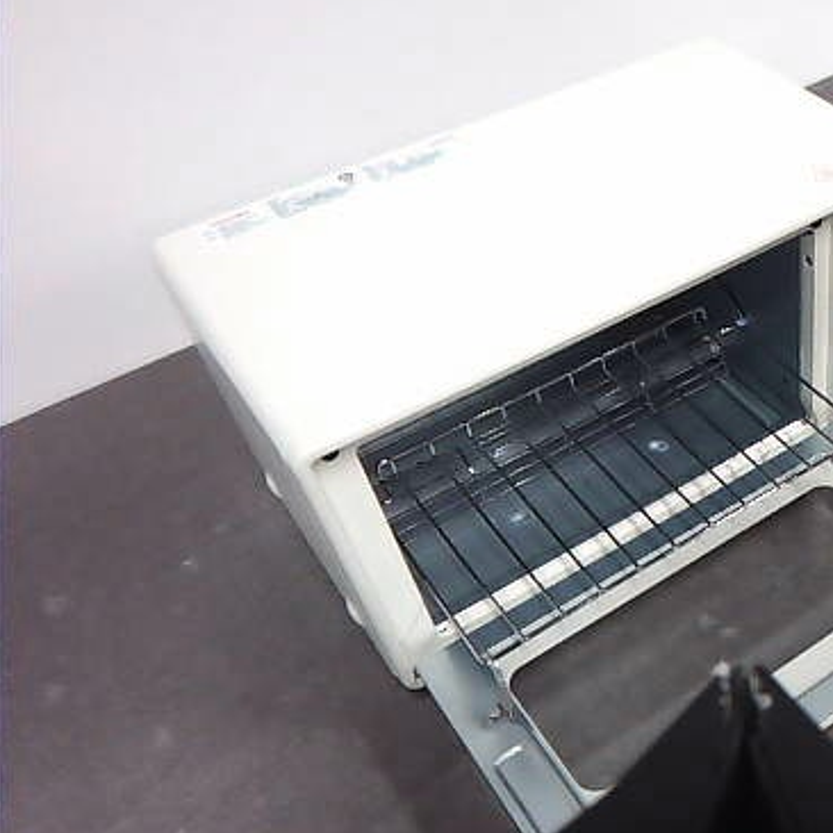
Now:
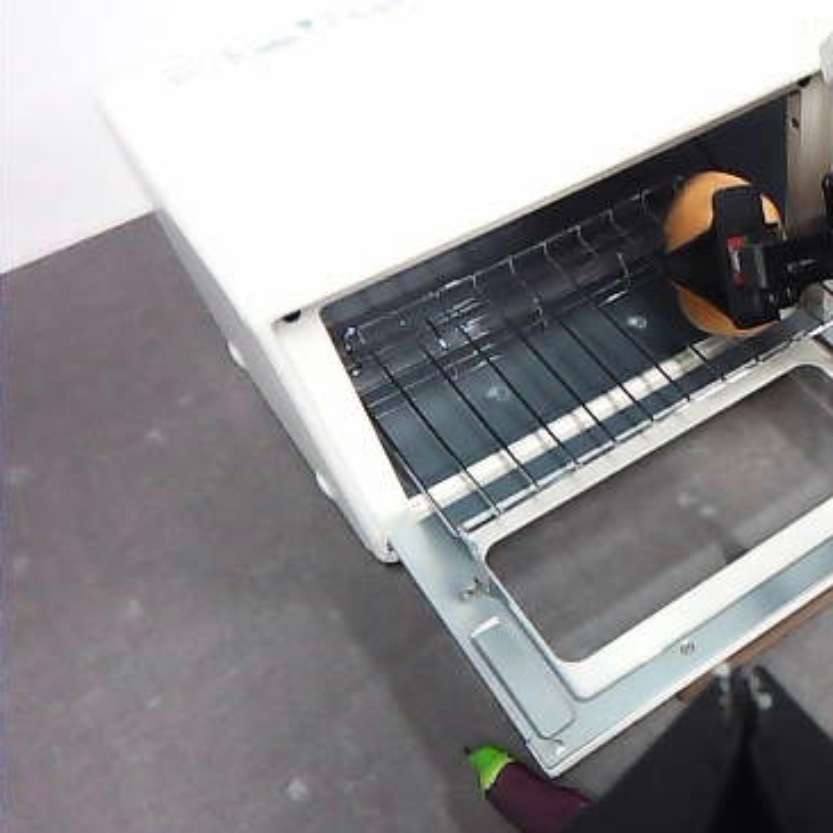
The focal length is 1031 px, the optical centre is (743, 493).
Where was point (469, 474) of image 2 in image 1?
[495, 600]
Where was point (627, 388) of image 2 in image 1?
[648, 511]
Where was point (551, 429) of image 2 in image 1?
[575, 553]
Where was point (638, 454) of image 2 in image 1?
[660, 576]
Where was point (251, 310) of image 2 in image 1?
[291, 448]
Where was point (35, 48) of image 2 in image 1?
[90, 198]
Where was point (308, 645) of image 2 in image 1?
[333, 773]
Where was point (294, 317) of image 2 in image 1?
[333, 456]
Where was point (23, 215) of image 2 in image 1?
[72, 351]
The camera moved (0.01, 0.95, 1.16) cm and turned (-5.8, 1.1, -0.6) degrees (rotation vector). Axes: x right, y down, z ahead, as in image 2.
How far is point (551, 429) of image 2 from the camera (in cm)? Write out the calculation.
Same point in image 1: (575, 553)
Lens distortion: small
Without the rotation = (575, 553) rotated by (5.8, -1.1, 0.6) degrees = (555, 447)
Shift in y = 447 − 429 = 18 px
Pixels from centre = 447 − 493 = -46 px
Depth = (focal length × move down − pixels from centre × move ahead) ÷ shift = (1031 × 0.95 − (-46) × 1.16) ÷ 18 = (979.45 − (-53.36)) ÷ 18 = 1032.81 ÷ 18 = 57.4 cm
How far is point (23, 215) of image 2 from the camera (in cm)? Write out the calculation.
Same point in image 1: (72, 351)
Lens distortion: small
Without the rotation = (72, 351) rotated by (5.8, -1.1, 0.6) degrees = (32, 233)
Shift in y = 233 − 215 = 18 px
Pixels from centre = 233 − 493 = -260 px
Depth = (focal length × move down − pixels from centre × move ahead) ÷ shift = (1031 × 0.95 − (-260) × 1.16) ÷ 18 = (979.45 − (-301.6)) ÷ 18 = 1281.05 ÷ 18 = 71.2 cm
